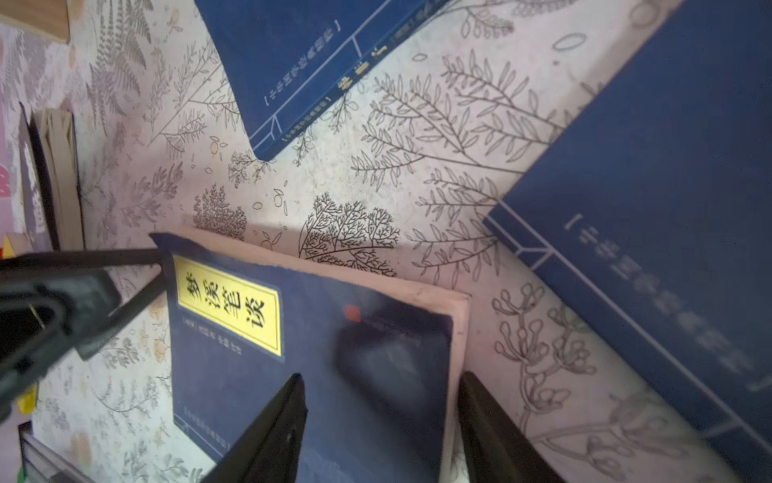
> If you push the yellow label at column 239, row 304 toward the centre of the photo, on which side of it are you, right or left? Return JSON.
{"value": "left"}
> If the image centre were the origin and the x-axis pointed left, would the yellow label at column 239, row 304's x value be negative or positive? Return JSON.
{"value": "positive"}
